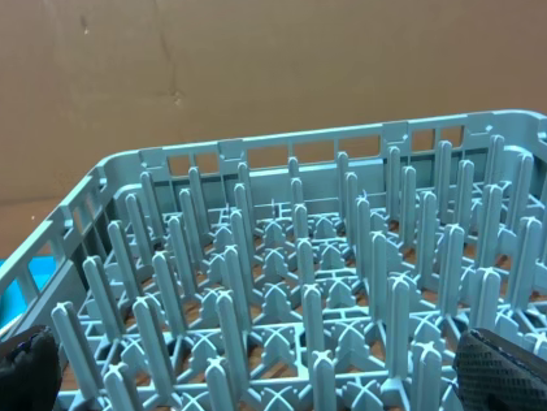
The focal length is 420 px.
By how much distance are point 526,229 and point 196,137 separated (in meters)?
0.44

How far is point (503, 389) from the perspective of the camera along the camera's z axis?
0.08 metres

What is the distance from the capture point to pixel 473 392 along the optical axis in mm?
91

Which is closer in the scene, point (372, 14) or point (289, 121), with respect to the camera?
point (372, 14)

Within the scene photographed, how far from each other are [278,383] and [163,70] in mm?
442

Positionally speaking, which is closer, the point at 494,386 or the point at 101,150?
the point at 494,386

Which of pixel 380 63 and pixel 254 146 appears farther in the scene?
pixel 380 63

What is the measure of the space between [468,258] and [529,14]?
348 millimetres

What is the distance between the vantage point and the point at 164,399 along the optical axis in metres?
0.29

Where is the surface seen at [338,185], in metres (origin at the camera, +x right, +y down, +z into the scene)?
(0.073, -0.023, 0.479)

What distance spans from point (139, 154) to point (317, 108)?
0.835ft

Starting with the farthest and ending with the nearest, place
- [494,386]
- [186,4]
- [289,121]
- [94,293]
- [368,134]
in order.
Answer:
1. [289,121]
2. [186,4]
3. [368,134]
4. [94,293]
5. [494,386]

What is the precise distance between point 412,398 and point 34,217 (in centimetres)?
57.3

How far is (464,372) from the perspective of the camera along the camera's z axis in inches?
3.73

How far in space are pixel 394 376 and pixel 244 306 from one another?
4.54 inches

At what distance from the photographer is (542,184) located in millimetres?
457

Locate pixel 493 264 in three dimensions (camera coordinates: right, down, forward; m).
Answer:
(0.195, 0.052, 0.382)

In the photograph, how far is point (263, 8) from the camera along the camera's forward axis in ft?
1.75

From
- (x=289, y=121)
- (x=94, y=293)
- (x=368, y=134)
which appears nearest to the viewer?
(x=94, y=293)

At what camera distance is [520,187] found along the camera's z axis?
41.5cm

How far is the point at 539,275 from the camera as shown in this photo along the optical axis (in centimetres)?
35.6

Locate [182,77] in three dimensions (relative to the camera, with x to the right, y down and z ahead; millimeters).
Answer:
(-125, -176, 570)

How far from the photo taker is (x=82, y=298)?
38.0cm
